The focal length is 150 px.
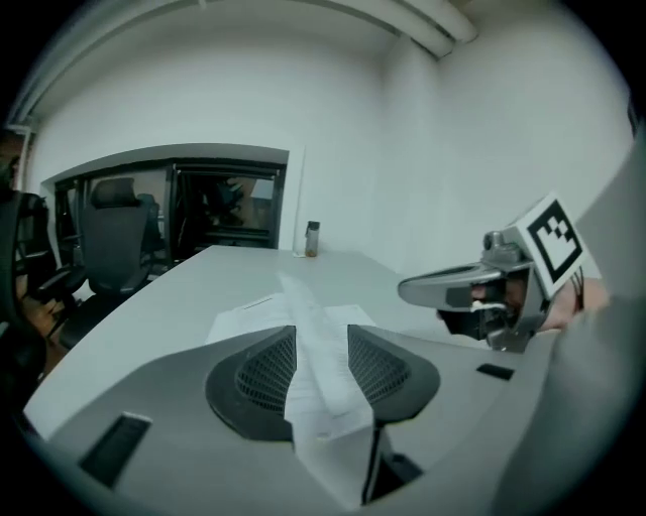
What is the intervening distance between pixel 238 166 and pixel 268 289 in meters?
1.014

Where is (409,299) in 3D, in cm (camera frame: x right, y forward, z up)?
(9.2, 14.7, -4.6)

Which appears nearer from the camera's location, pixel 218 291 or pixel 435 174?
pixel 218 291

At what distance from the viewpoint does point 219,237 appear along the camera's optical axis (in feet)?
3.880

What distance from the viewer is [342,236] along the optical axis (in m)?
1.006

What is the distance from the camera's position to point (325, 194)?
910 millimetres

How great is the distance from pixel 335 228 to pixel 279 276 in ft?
1.908

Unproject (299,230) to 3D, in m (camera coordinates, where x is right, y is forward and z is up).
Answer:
(-0.147, 0.920, 0.162)

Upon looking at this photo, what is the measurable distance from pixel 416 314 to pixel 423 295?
30.5 cm

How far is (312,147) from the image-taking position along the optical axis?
814mm

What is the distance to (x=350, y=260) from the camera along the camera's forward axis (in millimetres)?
846

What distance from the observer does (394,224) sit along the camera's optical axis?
81.3 cm

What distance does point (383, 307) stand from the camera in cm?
38.7

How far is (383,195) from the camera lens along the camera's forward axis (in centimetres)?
90.3

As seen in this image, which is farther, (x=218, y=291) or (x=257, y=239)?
(x=257, y=239)

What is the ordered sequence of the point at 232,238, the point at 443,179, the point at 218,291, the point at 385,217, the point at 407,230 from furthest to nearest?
the point at 232,238
the point at 385,217
the point at 407,230
the point at 443,179
the point at 218,291

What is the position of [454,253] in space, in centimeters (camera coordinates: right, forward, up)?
(52.8, 50.1, 1.2)

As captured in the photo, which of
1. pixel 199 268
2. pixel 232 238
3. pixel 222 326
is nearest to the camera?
pixel 222 326

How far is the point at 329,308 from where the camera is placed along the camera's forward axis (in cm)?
35.7

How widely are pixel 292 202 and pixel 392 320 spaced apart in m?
0.796

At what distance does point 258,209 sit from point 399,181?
1078mm

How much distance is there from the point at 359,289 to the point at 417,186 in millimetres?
603

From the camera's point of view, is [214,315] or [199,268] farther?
[199,268]
